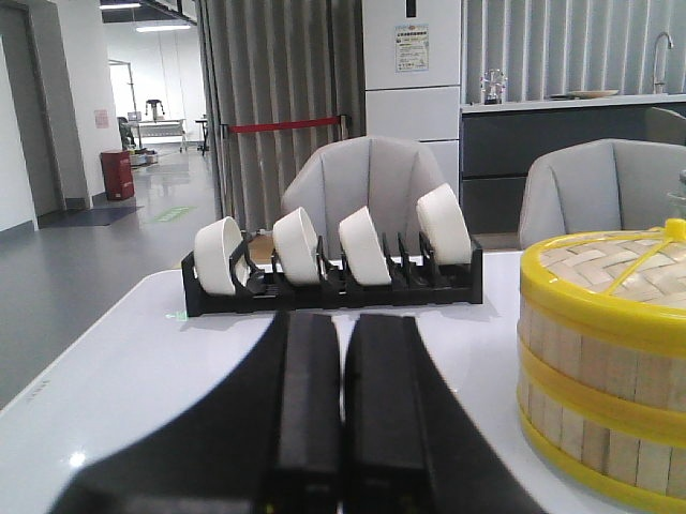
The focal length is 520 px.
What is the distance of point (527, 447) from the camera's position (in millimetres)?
424

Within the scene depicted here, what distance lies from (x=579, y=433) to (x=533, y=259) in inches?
5.27

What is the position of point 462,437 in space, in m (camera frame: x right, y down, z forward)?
(0.018, 0.030, 0.078)

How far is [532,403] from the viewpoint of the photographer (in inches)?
16.52

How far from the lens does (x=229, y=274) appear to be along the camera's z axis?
70.8cm

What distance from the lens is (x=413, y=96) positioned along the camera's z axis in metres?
3.32

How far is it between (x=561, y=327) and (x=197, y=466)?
0.35 metres

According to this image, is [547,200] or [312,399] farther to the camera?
[547,200]

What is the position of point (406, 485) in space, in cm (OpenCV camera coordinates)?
(0.9, 3.4, 7.2)

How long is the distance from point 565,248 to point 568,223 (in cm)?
68.5

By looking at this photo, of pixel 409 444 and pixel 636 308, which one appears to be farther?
pixel 636 308

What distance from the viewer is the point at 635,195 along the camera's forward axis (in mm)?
1079

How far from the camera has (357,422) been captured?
0.08m

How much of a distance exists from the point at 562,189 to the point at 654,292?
2.598ft

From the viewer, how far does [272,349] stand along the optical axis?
9.8cm

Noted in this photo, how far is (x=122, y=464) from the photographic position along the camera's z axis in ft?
0.22

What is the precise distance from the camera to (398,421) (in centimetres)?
8.1

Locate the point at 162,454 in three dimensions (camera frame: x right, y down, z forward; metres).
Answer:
(-0.024, 0.029, 0.069)

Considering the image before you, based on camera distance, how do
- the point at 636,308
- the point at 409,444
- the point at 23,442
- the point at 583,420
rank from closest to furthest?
the point at 409,444
the point at 636,308
the point at 583,420
the point at 23,442

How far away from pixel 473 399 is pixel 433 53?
305.1 cm

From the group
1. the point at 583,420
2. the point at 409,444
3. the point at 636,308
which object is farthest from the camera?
the point at 583,420

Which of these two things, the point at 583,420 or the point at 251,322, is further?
the point at 251,322

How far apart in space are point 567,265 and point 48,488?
0.43m
